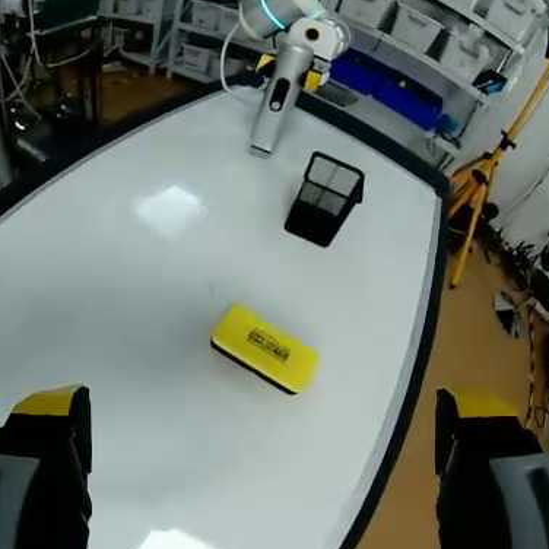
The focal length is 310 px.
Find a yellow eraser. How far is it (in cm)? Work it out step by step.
Location: (247, 339)
Edge pixels: (220, 322), (311, 378)
Apparent size = sqrt((311 - 220)^2 + (378 - 322)^2) = 107 px
Real size ≈ 10.8 cm
Distance = focal length * real size / apparent size = 310 * 10.8 / 107 = 31.3 cm
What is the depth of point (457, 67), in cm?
124.7
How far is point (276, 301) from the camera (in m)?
0.37
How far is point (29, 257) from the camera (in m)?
0.31
